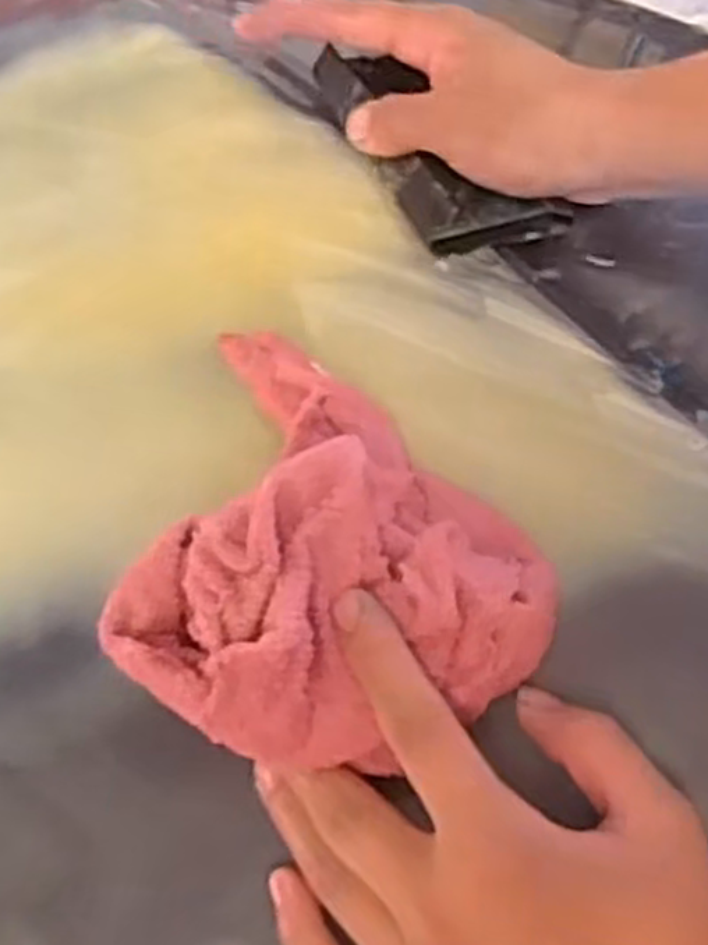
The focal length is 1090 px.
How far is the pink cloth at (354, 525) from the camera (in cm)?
37.1
